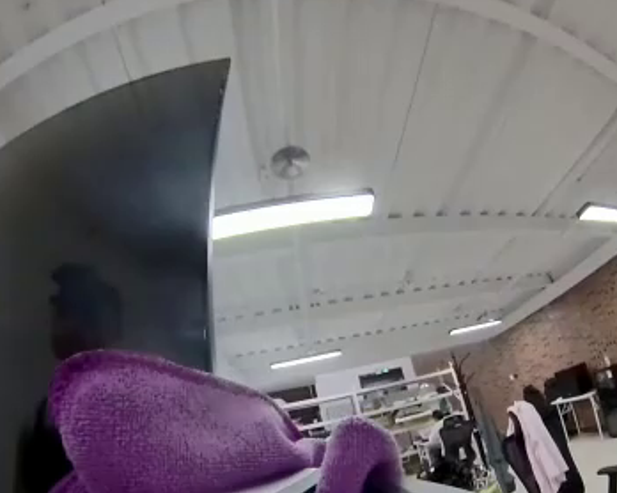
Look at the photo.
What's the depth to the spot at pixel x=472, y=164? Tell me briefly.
It's about 180 centimetres away.
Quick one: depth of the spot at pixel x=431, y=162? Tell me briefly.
The camera is 181 centimetres from the spot at pixel x=431, y=162.
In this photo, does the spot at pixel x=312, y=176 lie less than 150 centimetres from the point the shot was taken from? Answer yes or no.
No.
